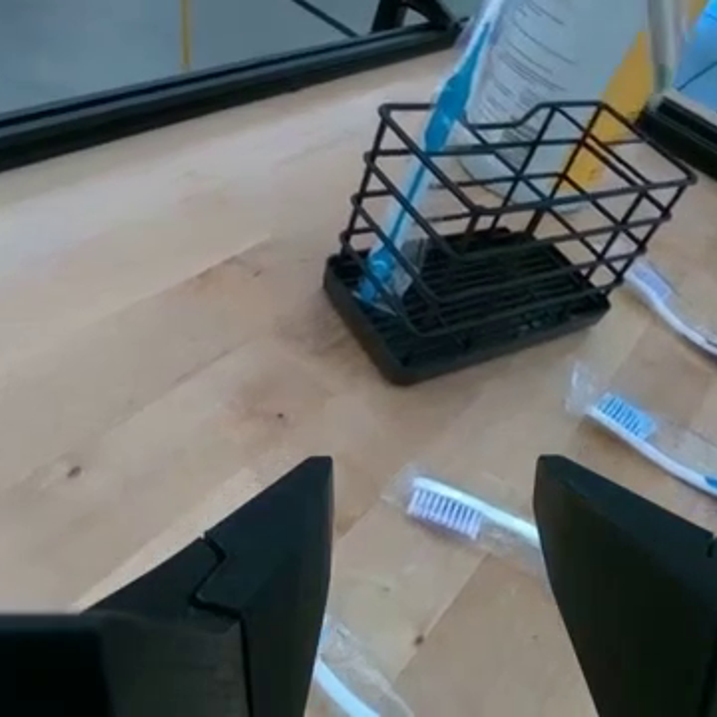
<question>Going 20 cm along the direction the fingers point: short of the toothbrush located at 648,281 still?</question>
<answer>Yes</answer>
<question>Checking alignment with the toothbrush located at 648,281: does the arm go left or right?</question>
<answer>Right</answer>
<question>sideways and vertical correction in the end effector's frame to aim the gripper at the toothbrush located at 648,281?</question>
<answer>16.6 cm to the right; 3.5 cm down</answer>
